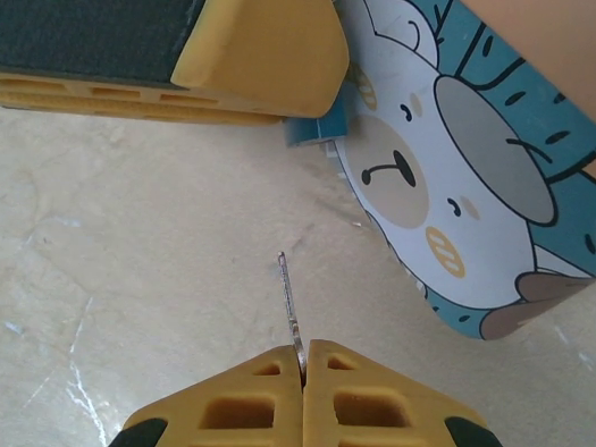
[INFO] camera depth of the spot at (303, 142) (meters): 0.097
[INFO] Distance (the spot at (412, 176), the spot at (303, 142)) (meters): 0.024
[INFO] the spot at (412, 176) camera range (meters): 0.094
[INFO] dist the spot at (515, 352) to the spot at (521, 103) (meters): 0.104
